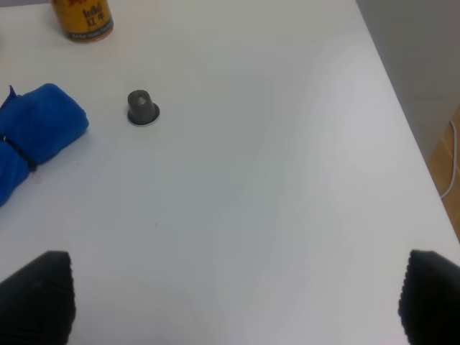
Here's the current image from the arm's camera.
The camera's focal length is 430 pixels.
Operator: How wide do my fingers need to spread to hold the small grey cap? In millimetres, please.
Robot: 35 millimetres
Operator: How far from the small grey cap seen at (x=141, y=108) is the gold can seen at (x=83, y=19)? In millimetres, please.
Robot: 159 millimetres
